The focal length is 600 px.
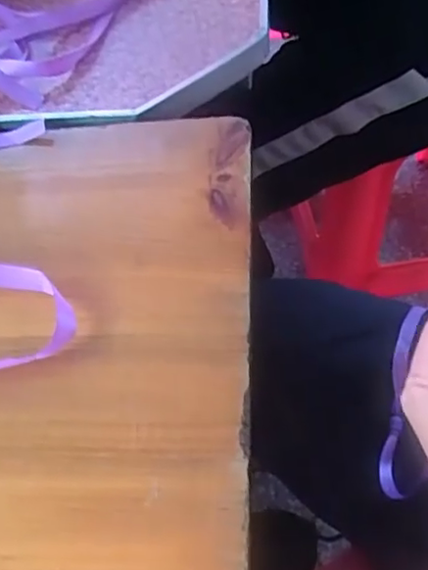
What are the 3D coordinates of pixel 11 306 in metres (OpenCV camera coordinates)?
(-0.085, 0.009, 0.254)

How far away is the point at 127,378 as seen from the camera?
22.8 centimetres

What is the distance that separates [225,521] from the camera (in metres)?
0.19

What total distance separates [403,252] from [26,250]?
3.330 ft

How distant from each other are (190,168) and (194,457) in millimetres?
141

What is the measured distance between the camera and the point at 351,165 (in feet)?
2.27

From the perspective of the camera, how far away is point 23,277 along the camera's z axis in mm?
256

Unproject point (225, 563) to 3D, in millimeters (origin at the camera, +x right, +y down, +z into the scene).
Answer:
(4, 86, 187)

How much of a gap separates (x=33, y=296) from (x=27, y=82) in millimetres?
154

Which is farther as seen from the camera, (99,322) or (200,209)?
(200,209)

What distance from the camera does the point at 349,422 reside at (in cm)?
42.3

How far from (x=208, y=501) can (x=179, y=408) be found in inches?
1.39

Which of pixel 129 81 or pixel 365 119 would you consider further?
pixel 365 119

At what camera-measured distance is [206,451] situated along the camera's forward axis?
209mm

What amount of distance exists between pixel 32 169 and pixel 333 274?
77.5cm

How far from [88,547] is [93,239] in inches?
5.12

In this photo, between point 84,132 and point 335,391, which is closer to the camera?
point 84,132

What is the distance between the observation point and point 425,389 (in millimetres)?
137

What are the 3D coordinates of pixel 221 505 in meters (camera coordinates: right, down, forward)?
(0.003, 0.072, 0.197)

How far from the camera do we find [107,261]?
10.31 inches

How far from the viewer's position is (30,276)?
25.6cm

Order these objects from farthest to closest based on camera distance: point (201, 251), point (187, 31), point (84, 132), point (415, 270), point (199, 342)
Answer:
point (415, 270) > point (187, 31) > point (84, 132) > point (201, 251) > point (199, 342)

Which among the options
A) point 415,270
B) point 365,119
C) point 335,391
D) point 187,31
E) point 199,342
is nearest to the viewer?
point 199,342
